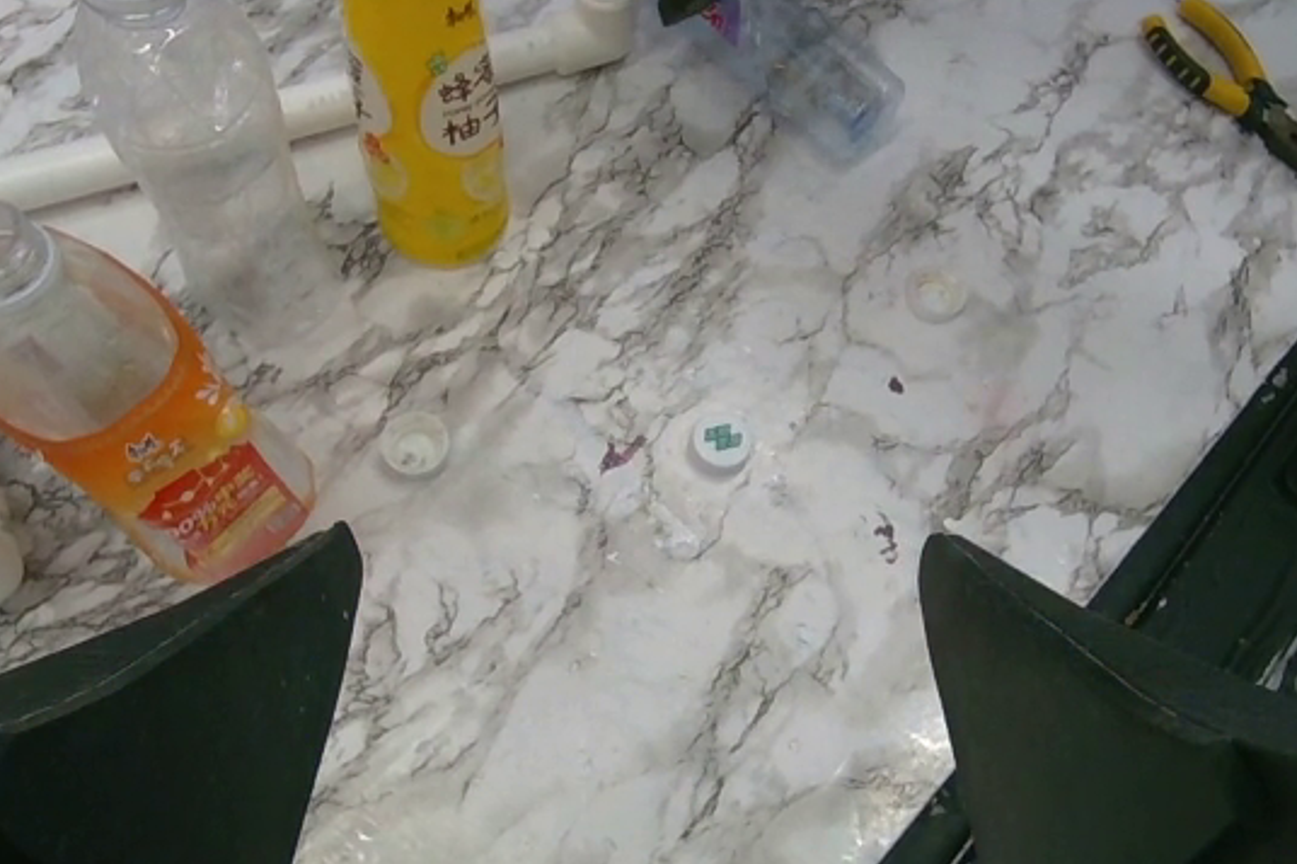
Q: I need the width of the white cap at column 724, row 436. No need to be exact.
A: 29mm
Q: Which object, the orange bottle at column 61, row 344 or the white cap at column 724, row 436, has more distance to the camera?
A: the white cap
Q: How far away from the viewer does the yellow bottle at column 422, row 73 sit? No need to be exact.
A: 366mm
